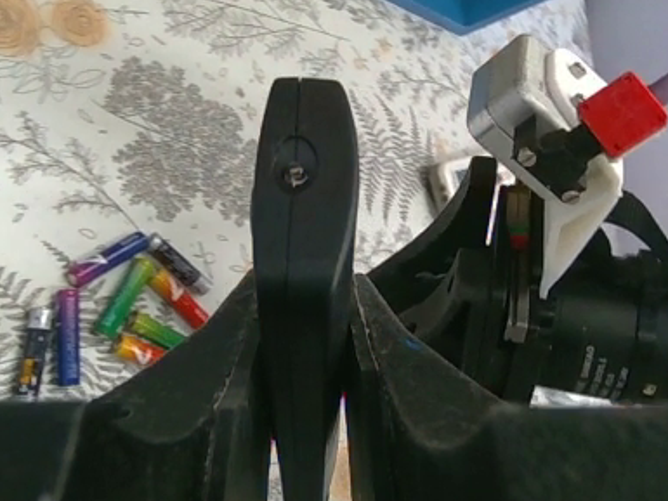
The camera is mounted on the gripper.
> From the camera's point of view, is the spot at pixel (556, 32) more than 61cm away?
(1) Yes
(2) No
1
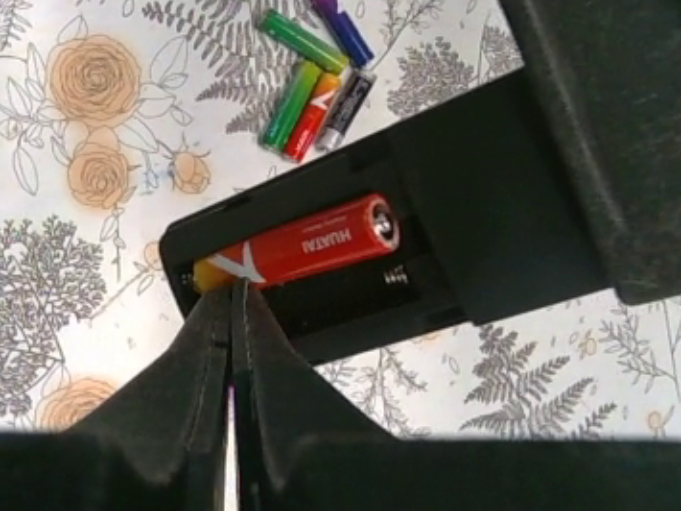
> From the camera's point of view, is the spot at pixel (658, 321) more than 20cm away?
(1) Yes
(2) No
1
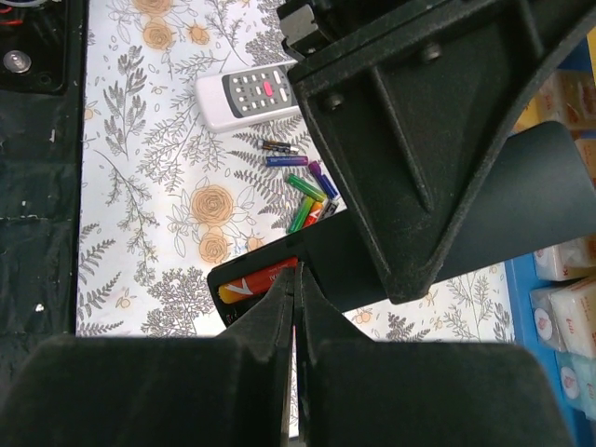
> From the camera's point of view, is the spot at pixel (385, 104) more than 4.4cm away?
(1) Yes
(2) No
1
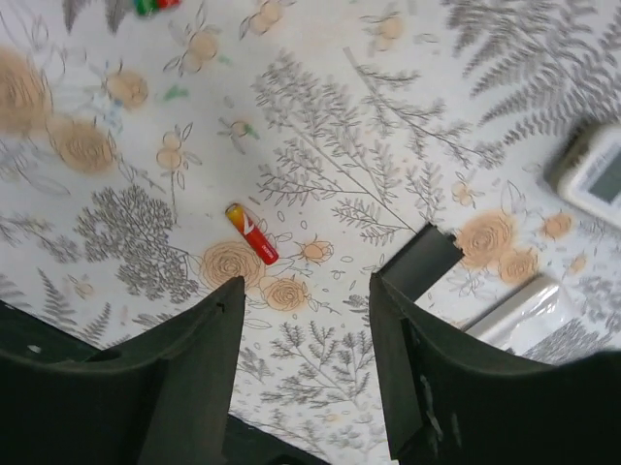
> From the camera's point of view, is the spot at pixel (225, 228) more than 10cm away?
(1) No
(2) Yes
2
